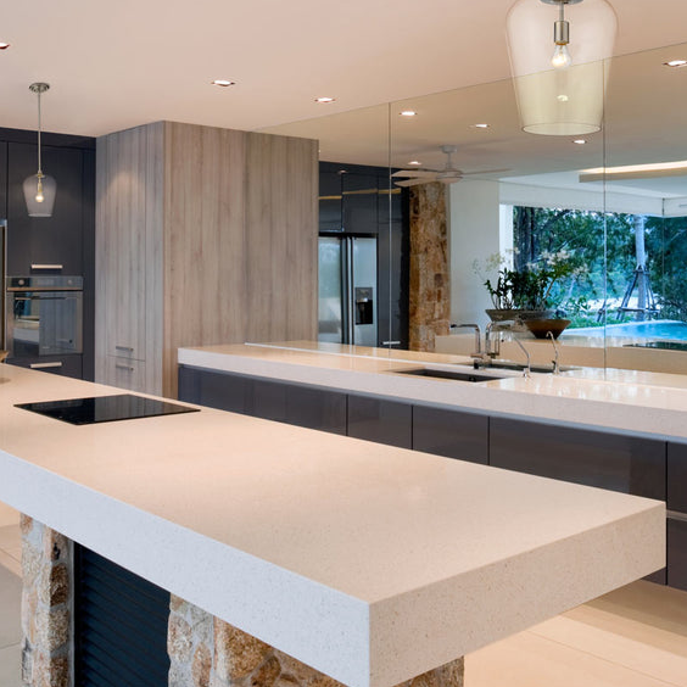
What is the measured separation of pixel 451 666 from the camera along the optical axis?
2.01 metres

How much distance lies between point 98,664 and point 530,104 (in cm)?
197

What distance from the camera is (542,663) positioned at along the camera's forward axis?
3.02m

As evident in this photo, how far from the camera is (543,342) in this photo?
4047 millimetres

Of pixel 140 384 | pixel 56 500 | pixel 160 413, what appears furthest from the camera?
pixel 140 384

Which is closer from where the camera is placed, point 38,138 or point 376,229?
point 376,229

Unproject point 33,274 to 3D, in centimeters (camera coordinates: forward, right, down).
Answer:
(600, -210, -47)

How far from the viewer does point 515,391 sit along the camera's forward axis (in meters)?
3.43

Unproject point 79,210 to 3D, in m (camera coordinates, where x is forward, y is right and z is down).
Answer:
(6.16, -1.84, -0.93)

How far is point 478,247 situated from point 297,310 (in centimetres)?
190

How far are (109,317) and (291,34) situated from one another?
10.00 feet

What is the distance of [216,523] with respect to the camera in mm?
1617

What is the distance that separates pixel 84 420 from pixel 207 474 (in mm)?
862

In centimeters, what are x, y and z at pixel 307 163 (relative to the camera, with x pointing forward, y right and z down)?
(546, -22, -111)

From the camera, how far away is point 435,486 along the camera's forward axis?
1.94 metres

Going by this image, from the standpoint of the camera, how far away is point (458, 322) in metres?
4.36

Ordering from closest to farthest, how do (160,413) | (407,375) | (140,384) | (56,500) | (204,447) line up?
(56,500) < (204,447) < (160,413) < (407,375) < (140,384)

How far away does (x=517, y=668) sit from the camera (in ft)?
9.76

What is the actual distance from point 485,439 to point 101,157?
3759mm

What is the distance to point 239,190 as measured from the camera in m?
5.76

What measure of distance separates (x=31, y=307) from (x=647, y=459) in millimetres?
4351
